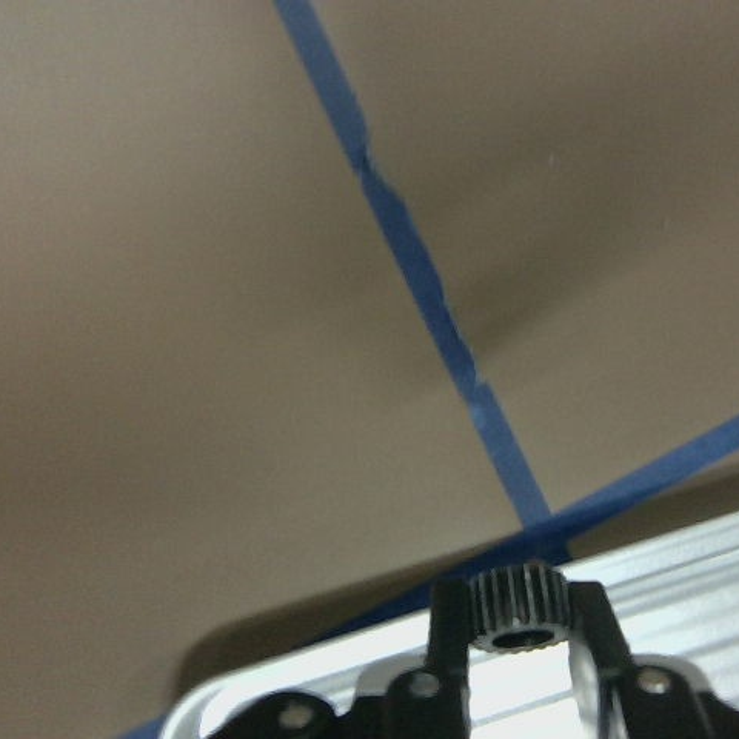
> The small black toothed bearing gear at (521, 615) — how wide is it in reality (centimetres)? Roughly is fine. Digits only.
2
